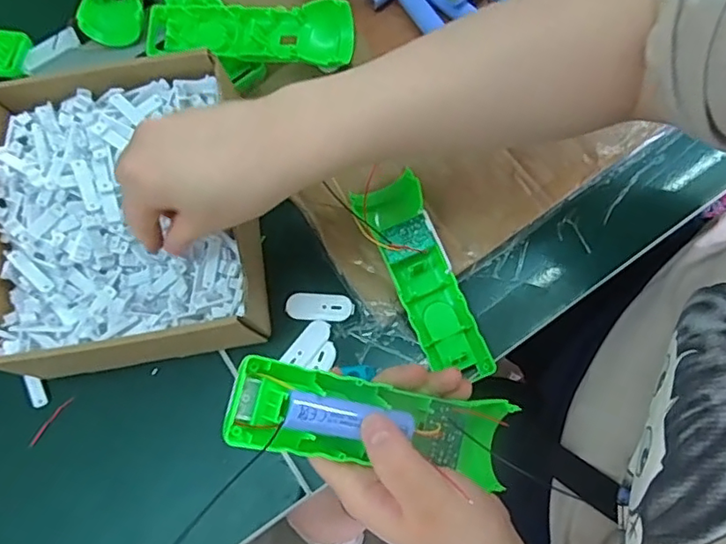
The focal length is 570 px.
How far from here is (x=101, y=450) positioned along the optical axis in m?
0.43

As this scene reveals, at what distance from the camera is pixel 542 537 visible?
1.370 feet

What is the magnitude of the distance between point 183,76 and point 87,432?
27.0 cm

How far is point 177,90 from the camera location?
0.44 m

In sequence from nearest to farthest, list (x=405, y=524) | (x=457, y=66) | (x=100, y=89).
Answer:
(x=405, y=524), (x=457, y=66), (x=100, y=89)

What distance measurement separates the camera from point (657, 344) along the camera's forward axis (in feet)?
1.29

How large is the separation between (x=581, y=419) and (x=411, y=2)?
0.37m

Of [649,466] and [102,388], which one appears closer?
[649,466]

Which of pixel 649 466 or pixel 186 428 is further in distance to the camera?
pixel 186 428

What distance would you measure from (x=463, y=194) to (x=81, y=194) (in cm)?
27.7

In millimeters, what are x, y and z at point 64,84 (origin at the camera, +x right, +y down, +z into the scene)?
(-216, -137, 452)

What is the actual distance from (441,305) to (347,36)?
225 mm

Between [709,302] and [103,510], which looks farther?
[103,510]

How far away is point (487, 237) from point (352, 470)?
0.22 metres

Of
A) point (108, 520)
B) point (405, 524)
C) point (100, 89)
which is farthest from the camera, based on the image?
point (100, 89)

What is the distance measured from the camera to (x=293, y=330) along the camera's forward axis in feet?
1.40

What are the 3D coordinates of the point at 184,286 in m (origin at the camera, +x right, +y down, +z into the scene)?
(-0.122, 0.011, 0.413)

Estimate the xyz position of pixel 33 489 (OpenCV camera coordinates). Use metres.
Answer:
(-0.230, 0.155, 0.423)

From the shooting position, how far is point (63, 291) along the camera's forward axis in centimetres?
41.8

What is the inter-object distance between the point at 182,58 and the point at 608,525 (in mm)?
446

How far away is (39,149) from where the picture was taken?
442mm

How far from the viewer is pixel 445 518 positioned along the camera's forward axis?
260mm

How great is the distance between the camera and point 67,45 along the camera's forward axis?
1.785ft
